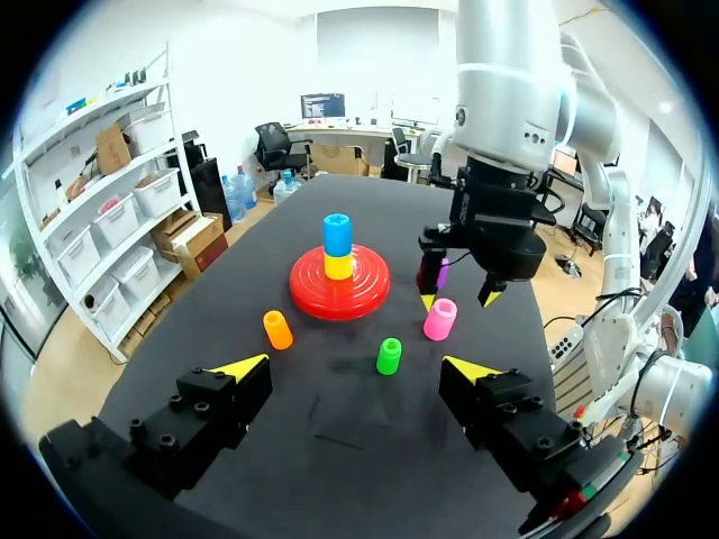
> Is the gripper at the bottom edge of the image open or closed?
The gripper is open.
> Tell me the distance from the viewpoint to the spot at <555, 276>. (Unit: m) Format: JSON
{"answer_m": 1.706}
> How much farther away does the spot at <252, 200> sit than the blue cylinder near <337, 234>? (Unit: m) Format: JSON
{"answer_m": 2.028}
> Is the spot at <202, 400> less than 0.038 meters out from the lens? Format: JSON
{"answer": false}
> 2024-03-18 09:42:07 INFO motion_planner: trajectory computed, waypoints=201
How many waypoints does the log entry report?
The log entry reports 201 waypoints.
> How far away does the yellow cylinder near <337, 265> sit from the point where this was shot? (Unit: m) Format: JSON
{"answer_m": 0.376}
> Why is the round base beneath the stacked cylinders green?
It is red, not green.
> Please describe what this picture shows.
A wrist-mounted camera view shows a dark table holding several colourful cylinders and a red round base, with a white robot arm on the right and shelves and desks in the background.
